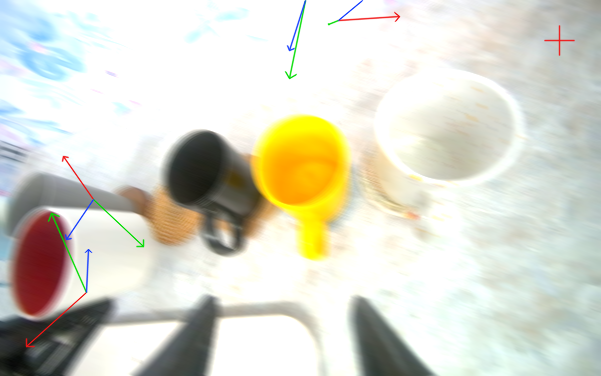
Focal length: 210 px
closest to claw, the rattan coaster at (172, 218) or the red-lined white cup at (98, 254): the red-lined white cup
